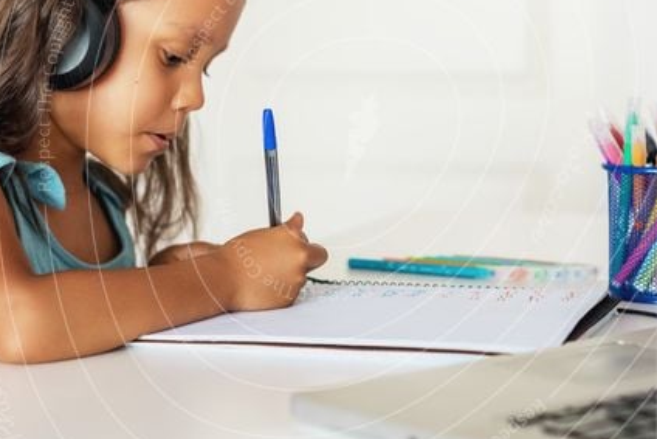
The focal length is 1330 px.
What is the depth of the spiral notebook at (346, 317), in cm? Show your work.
Edge pixels: (150, 335), (570, 335)
Physical span parallel to the image plane ≈ 26.4 cm
Span in pixels = 570 − 150 = 420 px
Depth = focal length × physical span / span in pixels = 1330 × 26.4 / 420 = 83.6 cm
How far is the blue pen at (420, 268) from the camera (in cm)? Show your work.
Edge pixels: (347, 262), (494, 274)
Physical span parallel to the image plane ≈ 12.0 cm
Span in pixels = √((494 − 347)² + (274 − 262)²) = 147 px
Depth = focal length × physical span / span in pixels = 1330 × 12.0 / 147 = 108.6 cm
